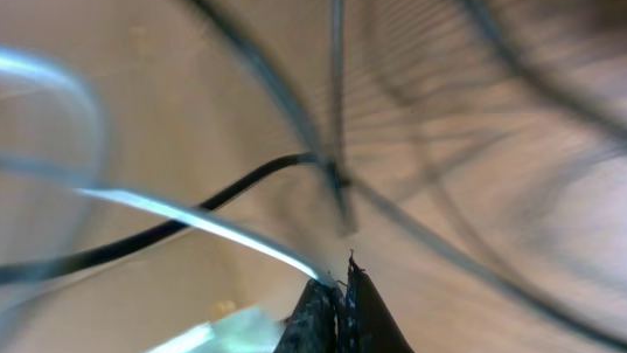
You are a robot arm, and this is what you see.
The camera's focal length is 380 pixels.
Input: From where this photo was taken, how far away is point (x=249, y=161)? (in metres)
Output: 0.469 m
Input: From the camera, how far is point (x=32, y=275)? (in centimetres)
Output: 74.3 cm
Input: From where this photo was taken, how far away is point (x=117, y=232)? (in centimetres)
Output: 80.5 cm
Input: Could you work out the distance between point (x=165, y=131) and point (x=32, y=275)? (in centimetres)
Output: 37.2 cm
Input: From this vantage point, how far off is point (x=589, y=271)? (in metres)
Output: 0.135 m
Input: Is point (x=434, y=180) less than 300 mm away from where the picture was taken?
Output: Yep
